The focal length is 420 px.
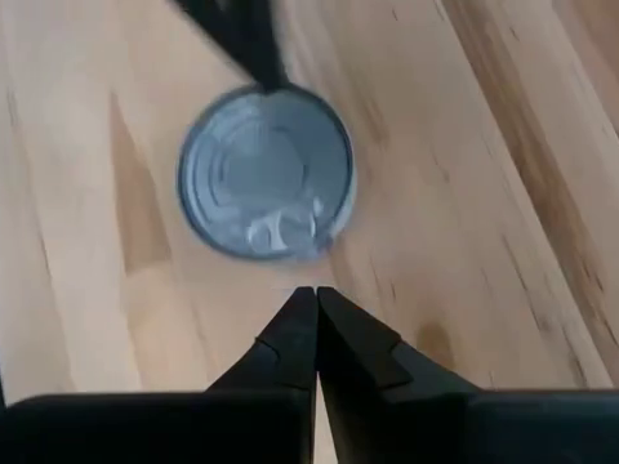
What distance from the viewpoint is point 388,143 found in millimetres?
218

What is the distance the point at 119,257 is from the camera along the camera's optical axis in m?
0.240

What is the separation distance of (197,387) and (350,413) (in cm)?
17.0

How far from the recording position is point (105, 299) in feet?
0.782

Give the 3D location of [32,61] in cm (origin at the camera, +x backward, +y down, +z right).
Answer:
(-27.2, -11.7, -18.9)

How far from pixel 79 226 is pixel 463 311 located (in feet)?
0.729

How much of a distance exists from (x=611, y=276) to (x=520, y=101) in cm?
9.0

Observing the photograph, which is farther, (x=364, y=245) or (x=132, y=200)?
(x=132, y=200)

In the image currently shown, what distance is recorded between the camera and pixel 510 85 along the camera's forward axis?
211mm

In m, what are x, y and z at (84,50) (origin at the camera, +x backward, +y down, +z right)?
(-0.264, -0.119, -0.148)

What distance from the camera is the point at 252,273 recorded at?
0.224 meters

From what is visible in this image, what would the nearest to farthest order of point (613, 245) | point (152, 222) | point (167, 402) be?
point (167, 402)
point (613, 245)
point (152, 222)

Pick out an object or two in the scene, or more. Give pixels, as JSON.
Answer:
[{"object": "tin", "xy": [266, 172]}]

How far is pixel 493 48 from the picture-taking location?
0.703 ft

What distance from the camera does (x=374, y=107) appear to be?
222 millimetres

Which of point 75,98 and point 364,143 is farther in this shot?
point 75,98

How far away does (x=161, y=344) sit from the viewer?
0.228 meters
